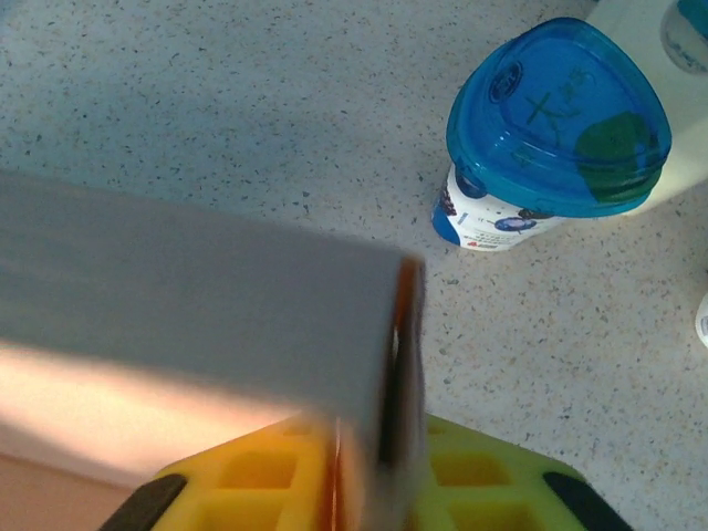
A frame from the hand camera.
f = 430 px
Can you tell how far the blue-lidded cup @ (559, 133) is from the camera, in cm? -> About 18.6 cm.
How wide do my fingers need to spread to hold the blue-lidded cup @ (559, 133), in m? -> About 0.092 m.
